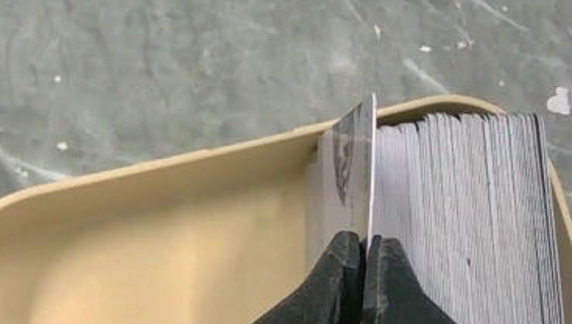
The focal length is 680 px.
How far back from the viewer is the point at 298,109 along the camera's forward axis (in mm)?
253

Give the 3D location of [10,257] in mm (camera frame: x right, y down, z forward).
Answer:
(-78, 28, 210)

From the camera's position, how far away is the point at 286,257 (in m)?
0.24

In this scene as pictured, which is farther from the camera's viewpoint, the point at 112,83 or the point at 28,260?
the point at 112,83

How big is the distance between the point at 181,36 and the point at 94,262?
8.4cm

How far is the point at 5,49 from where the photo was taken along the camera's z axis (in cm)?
24.0

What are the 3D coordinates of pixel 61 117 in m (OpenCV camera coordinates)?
(-0.073, -0.015, 0.238)

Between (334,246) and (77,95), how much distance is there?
13.7cm

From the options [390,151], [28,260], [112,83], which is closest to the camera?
[390,151]

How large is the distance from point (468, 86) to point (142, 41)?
12.4 cm

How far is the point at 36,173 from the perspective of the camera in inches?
9.20

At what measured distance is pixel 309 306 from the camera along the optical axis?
101mm

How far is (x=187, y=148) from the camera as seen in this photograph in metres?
0.24

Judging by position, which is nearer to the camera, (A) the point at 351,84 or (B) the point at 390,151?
(B) the point at 390,151

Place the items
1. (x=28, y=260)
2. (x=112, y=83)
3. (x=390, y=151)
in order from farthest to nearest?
(x=112, y=83) → (x=28, y=260) → (x=390, y=151)

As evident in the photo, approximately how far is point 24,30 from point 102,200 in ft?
0.23

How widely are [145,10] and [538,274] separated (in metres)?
0.16

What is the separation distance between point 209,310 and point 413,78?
0.380 feet

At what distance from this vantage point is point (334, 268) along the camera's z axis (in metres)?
0.12

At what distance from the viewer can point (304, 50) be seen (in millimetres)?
257

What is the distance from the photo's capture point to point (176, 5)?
25.3 centimetres

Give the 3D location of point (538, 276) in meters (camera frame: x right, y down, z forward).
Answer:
(0.071, 0.032, 0.181)
